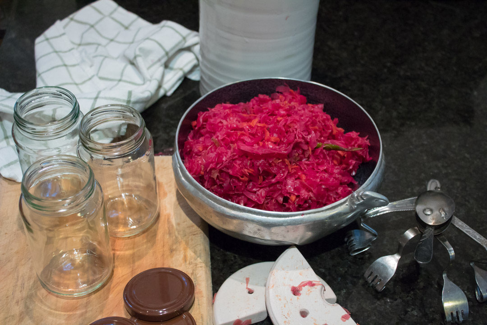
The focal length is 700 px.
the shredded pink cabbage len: 0.19 m
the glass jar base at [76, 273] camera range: 0.70 m
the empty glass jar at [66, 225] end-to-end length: 0.14 m
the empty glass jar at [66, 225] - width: 0.08 m
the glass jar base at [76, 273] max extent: 0.07 m
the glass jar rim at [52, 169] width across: 0.07 m
